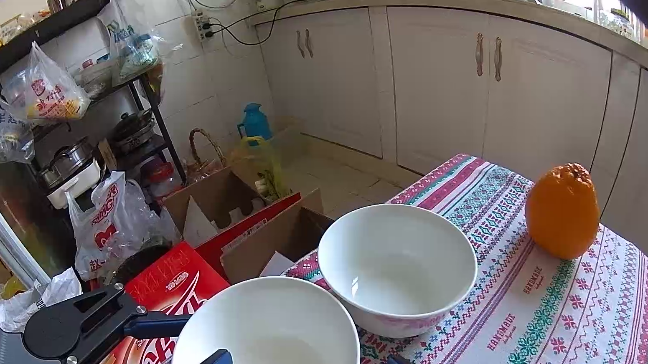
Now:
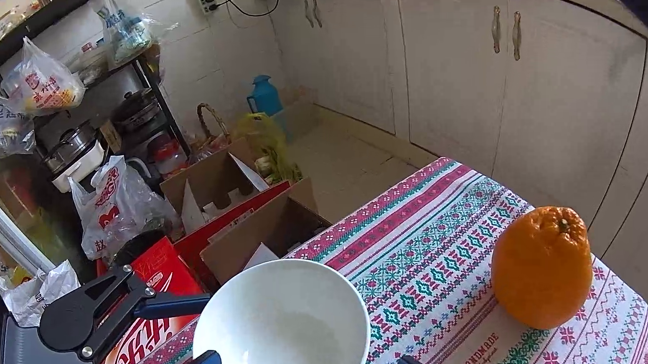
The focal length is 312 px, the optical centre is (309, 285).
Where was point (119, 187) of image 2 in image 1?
[117, 205]
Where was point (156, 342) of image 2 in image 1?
hidden
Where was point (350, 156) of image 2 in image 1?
[339, 181]
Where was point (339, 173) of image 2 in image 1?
[331, 197]
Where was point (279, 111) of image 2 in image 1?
[270, 138]
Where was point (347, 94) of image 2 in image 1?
[335, 122]
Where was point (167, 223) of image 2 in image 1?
[167, 242]
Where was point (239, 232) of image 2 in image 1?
[256, 239]
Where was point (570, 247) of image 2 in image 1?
[583, 186]
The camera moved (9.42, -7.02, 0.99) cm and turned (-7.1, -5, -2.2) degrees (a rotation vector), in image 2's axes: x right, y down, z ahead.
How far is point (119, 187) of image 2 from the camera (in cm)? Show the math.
In image 1: (117, 205)
Lens distortion: too large to triangulate
Depth by eye ≈ 87.1 cm
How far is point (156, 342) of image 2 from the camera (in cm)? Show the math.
In image 1: hidden, so can't triangulate
Depth by eye ≈ 41.3 cm
